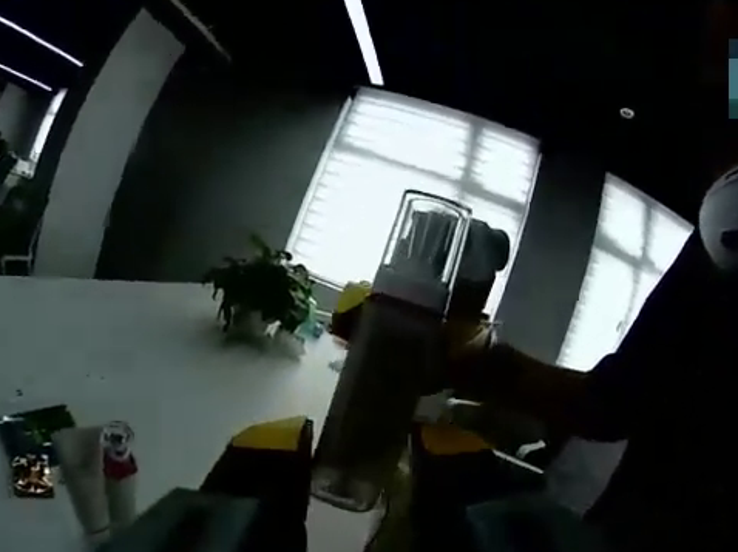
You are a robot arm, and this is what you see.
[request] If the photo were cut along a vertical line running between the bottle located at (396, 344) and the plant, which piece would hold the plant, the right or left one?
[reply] left
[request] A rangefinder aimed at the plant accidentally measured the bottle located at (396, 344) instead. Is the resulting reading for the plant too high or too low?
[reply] too low
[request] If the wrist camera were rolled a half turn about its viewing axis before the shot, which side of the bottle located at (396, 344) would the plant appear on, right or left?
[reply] right
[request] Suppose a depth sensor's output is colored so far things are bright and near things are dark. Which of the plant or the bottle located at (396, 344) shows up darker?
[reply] the bottle
